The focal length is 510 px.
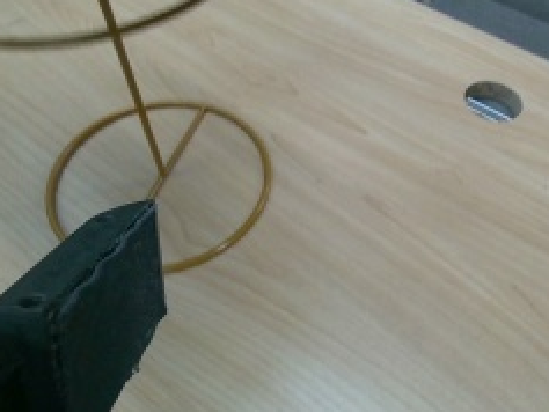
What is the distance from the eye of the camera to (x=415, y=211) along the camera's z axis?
35.1 cm

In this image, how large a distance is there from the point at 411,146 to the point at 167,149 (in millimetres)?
188

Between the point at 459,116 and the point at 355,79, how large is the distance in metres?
0.095

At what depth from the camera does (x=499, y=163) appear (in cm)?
37.5

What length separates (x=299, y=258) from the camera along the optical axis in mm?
333

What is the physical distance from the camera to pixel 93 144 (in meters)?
0.397

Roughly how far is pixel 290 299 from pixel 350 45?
0.263 metres

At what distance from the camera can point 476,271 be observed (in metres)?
0.322

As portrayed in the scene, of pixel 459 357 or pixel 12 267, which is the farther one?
pixel 12 267

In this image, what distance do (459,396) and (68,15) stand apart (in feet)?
1.554

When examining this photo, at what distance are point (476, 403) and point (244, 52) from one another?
341 mm

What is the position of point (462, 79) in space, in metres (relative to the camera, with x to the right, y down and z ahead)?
(0.167, -0.112, 0.431)

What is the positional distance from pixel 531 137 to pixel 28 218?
1.252 feet

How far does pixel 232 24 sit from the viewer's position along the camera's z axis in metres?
0.484

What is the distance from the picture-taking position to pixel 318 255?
333 mm

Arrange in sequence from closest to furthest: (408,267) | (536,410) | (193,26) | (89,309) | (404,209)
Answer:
(89,309) < (536,410) < (408,267) < (404,209) < (193,26)

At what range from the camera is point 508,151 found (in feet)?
1.254

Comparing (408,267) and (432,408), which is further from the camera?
(408,267)

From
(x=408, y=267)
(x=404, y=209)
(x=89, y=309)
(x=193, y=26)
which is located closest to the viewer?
(x=89, y=309)

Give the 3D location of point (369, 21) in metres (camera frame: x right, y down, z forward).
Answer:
(0.094, -0.181, 0.483)

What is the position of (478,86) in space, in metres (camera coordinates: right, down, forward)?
(0.180, -0.105, 0.427)

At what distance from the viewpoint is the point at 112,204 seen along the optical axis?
36.2cm

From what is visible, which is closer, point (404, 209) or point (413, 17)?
point (404, 209)
